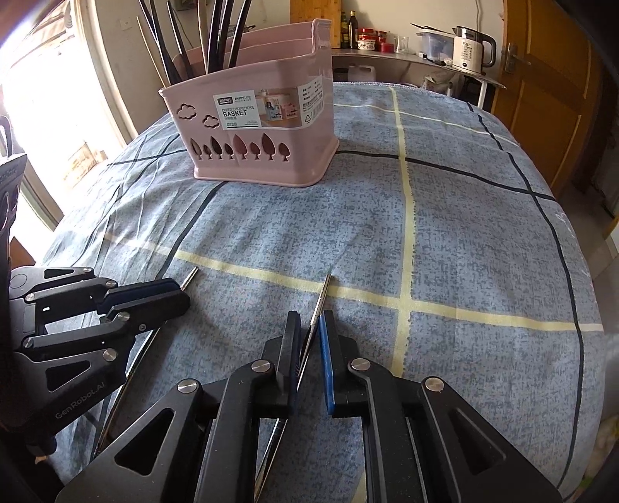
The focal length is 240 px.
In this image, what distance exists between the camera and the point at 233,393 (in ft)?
0.201

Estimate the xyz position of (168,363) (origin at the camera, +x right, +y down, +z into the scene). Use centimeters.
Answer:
(-8.4, 6.2, 11.6)

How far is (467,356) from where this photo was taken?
0.328ft

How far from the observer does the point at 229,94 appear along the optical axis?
0.139 meters

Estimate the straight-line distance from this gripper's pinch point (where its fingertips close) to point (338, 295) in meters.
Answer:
0.023

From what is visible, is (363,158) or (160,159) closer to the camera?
(363,158)

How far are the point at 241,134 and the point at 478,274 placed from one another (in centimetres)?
20.4

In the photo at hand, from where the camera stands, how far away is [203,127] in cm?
17.3

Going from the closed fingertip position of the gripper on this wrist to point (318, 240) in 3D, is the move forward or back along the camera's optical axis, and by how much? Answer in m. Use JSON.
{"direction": "forward", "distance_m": 0.028}

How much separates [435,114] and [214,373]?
42.2 cm

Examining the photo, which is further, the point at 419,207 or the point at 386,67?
the point at 386,67

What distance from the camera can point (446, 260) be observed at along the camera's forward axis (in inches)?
5.30

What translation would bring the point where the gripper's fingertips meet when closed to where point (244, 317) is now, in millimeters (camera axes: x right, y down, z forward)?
(-37, -4, 1)

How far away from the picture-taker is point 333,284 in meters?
0.136

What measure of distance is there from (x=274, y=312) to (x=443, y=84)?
146.6 centimetres

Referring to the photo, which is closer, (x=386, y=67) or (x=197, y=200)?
(x=197, y=200)

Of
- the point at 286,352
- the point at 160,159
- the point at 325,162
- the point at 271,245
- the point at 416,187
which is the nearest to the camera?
the point at 286,352

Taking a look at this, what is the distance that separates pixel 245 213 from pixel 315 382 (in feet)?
0.432

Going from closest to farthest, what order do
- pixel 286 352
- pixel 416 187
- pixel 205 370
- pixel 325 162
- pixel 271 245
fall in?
1. pixel 286 352
2. pixel 205 370
3. pixel 271 245
4. pixel 416 187
5. pixel 325 162

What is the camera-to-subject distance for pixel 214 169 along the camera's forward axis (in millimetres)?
213

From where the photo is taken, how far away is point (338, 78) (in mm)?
1081

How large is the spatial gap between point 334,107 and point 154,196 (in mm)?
275

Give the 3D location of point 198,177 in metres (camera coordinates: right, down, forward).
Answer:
(-0.118, -0.088, 0.225)

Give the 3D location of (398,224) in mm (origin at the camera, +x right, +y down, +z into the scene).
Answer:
(63, -25, 156)

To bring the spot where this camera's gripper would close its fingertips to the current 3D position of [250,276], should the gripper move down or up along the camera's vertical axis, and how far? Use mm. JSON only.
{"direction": "up", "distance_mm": 26}

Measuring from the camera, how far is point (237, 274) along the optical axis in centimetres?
14.8
